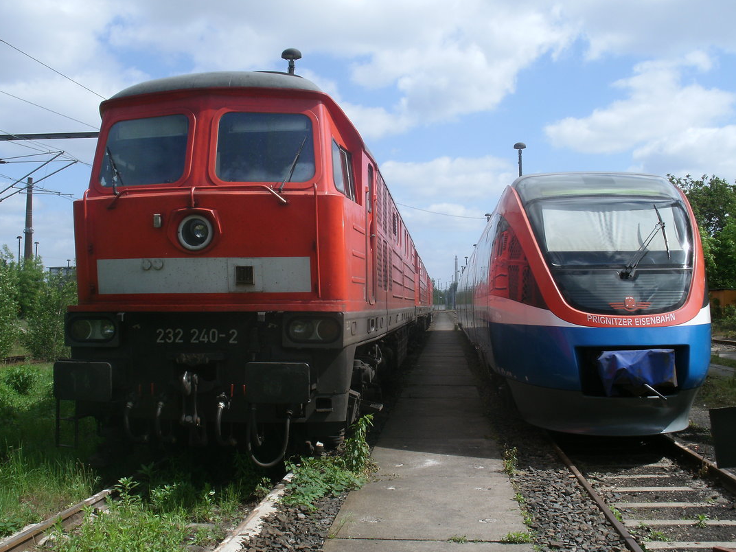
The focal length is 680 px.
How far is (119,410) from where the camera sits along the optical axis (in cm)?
549

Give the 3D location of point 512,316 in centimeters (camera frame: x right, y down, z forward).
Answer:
(153, 43, 718)

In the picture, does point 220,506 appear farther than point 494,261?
No

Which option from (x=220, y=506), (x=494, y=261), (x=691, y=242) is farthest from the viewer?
(x=494, y=261)

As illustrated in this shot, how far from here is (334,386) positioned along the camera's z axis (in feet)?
17.2

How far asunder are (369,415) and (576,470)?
1904mm

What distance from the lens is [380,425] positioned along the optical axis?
8449mm

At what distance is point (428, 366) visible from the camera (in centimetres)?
1600

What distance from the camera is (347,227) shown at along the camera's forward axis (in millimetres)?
5581

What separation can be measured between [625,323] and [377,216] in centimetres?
296

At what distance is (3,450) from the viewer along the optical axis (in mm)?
6683

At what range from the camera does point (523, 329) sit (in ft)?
22.3

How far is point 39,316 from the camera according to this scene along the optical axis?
18779 millimetres

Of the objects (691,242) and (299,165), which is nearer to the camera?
(299,165)

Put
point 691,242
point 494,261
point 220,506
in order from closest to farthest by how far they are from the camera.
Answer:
1. point 220,506
2. point 691,242
3. point 494,261

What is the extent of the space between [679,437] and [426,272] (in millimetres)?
17793

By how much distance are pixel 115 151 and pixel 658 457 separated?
18.8 ft

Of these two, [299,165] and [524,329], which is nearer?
[299,165]

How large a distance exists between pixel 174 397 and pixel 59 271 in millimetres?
17536

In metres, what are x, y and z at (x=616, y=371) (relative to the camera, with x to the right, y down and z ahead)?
(2.22, 0.86, 6.05)

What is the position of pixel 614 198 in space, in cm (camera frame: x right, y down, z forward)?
(254, -79, 698)

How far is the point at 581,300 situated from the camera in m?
6.34

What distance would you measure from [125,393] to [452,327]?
35431mm
